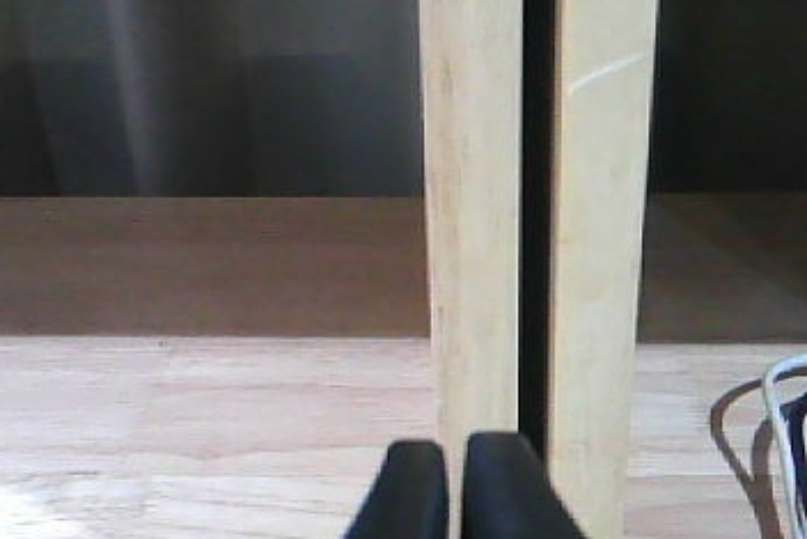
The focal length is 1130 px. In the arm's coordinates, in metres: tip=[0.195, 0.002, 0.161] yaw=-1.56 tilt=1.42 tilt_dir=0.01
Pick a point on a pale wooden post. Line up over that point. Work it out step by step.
Pale wooden post: pixel (604, 76)
Spot straight below the gripper: below the picture
Offset right in the picture ≈ 0.028 m
Offset up in the picture ≈ 0.103 m
Picture right, in the arm's axes = (cos(yaw), sin(yaw)) = (cos(-1.56), sin(-1.56)) = (0.011, -1.000)
Picture up, in the arm's axes = (-sin(yaw), cos(yaw)) = (1.000, 0.011)
Move = offset right · picture right + offset up · picture up = 0.028 · (0.011, -1.000) + 0.103 · (1.000, 0.011) = (0.103, -0.027) m
Target = tip + move = (0.195, 0.002) + (0.103, -0.027) = (0.298, -0.025) m
Length of the move = √(0.103² + (-0.027)²) = 0.106 m
Lined up to begin with (within 0.02 m)? 0.106 ≥ 0.02, so no
